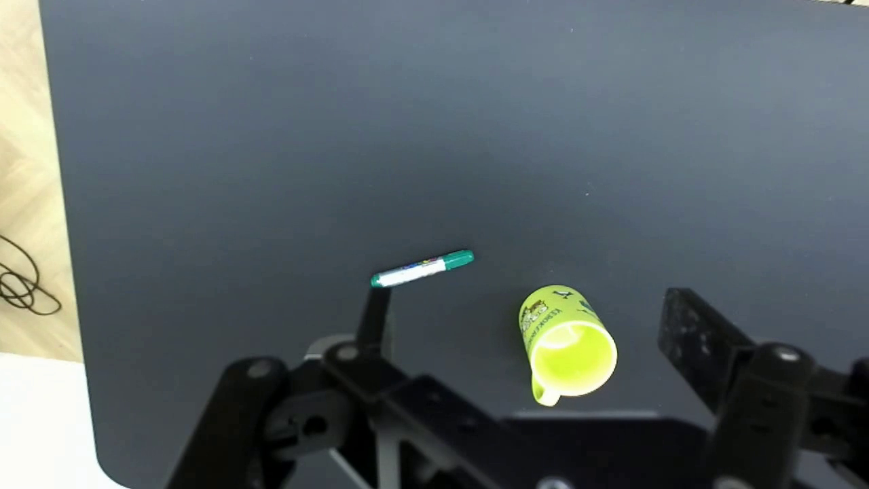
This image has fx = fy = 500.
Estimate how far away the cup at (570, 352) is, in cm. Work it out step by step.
True size ≈ 12.0 cm
Opposite edges: (557, 285), (579, 394)
Size in the image = sqrt((579 - 557)^2 + (394 - 285)^2) = 111 px
Distance from the camera = focal length * true size / size in the image = 500 * 12.0 / 111 = 54.1 cm
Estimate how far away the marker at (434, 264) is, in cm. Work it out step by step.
True size ≈ 12.0 cm
Opposite edges: (371, 283), (473, 254)
Size in the image = sqrt((473 - 371)^2 + (283 - 254)^2) = 106 px
Distance from the camera = focal length * true size / size in the image = 500 * 12.0 / 106 = 56.6 cm
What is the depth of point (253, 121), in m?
0.53
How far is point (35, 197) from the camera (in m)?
1.36
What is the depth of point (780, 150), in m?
0.53
